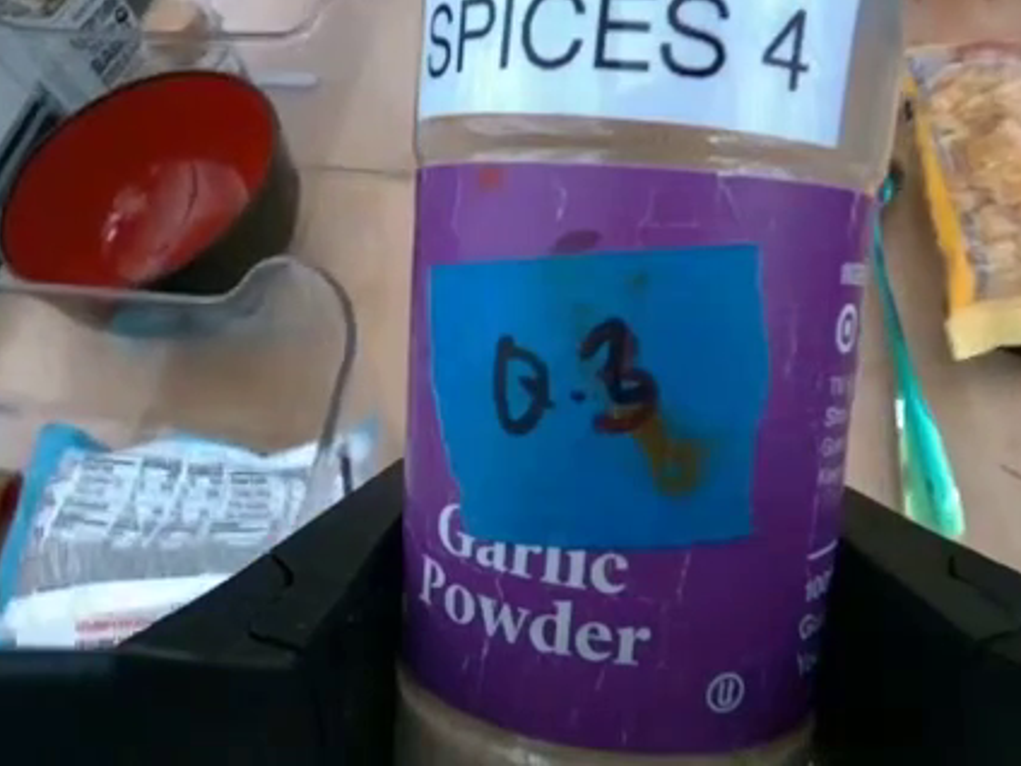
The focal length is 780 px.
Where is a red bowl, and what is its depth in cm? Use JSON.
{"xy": [150, 201], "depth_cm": 32.7}
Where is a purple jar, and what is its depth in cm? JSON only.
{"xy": [639, 357], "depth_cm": 6.0}
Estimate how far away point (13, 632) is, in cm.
22.4
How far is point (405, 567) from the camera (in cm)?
7.7
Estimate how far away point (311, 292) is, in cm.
33.2
